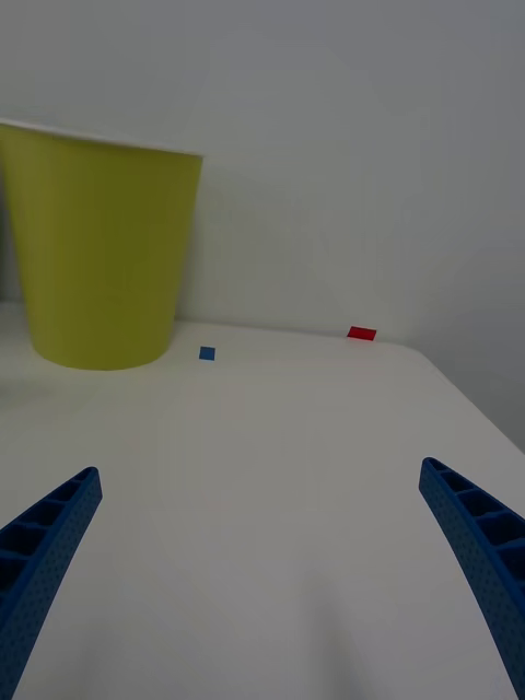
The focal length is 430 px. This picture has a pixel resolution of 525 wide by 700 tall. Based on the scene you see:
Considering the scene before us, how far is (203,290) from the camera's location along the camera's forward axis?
62.6 cm

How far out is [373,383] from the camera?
54.2 centimetres

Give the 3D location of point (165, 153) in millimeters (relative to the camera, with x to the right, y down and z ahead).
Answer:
(-85, -176, 380)

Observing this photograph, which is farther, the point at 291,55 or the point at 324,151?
the point at 324,151

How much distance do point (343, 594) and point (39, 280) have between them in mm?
381

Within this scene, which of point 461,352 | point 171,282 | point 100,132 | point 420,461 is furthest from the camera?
point 461,352

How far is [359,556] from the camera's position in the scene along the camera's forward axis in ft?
0.953

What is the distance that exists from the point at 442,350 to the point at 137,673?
2.079 ft

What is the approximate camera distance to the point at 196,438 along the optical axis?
1.252 feet

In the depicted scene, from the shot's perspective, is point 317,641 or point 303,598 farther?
point 303,598

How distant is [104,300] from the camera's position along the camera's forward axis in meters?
0.425

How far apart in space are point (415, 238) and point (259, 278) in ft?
0.756

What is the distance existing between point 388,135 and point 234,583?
53.9cm

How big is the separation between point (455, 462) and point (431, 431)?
0.170 feet

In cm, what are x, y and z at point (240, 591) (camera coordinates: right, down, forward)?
(-1.2, 14.3, 25.3)

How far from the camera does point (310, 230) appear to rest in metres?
0.598

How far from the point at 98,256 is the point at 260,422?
0.724 feet

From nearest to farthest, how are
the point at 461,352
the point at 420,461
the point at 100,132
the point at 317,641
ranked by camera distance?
the point at 317,641 → the point at 420,461 → the point at 100,132 → the point at 461,352

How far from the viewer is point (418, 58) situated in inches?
20.03

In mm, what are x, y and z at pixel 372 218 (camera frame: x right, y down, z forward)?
(155, -185, 596)

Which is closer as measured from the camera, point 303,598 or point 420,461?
point 303,598

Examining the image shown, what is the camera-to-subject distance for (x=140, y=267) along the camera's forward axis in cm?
42.4

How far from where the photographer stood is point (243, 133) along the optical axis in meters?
0.535
